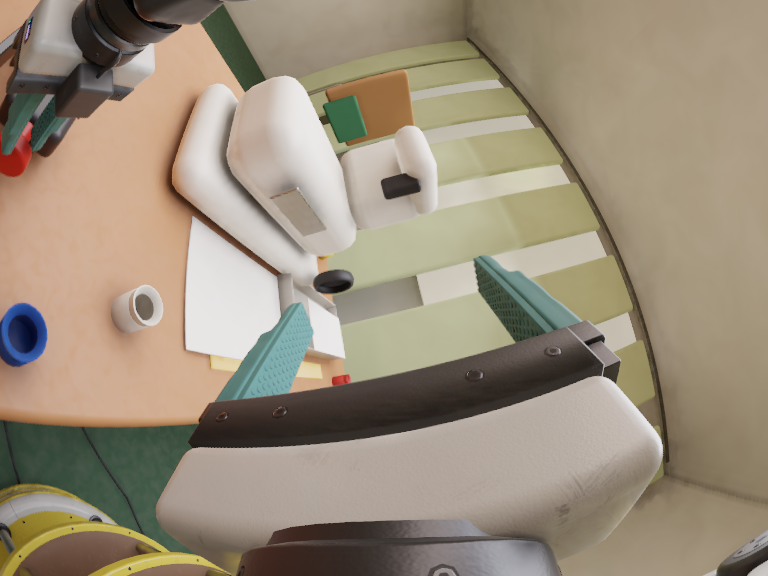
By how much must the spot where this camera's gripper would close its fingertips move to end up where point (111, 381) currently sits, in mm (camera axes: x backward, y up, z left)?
(-57, -109, 338)

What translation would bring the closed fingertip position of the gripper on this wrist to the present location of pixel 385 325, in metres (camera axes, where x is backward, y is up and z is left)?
(-1.509, -0.209, -0.005)

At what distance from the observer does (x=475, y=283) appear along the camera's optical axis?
6.231ft

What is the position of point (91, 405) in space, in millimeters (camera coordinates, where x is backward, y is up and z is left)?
(-201, -134, 334)

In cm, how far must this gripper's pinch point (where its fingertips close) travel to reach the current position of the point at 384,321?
152.9

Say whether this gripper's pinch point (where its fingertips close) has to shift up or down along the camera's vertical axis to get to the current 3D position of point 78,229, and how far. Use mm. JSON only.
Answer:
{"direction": "up", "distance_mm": 79}

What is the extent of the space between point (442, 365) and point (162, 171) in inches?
22.73

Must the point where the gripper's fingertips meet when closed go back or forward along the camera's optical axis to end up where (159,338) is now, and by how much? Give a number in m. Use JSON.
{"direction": "forward", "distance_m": 0.164}

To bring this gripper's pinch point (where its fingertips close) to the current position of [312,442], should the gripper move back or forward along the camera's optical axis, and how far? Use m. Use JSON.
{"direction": "back", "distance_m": 0.126}

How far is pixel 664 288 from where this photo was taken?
4.216ft

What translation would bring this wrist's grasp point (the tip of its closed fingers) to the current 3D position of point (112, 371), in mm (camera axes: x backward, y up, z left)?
(-63, -98, 341)

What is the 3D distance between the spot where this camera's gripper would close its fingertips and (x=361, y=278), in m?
1.631

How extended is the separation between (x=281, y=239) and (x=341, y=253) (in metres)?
1.187

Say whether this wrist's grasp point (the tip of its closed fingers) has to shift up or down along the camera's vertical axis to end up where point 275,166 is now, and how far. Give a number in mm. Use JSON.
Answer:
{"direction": "up", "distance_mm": 221}

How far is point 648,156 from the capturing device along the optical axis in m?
1.136

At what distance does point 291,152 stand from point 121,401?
1.528 feet

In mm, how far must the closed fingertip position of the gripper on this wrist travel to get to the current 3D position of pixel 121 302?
340

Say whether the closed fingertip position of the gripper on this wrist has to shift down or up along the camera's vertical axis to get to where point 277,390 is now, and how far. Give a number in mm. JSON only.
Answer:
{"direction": "down", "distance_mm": 42}

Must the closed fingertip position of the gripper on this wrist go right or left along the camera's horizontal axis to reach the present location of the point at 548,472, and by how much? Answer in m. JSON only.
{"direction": "right", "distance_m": 0.022}

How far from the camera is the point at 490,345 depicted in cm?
155.5
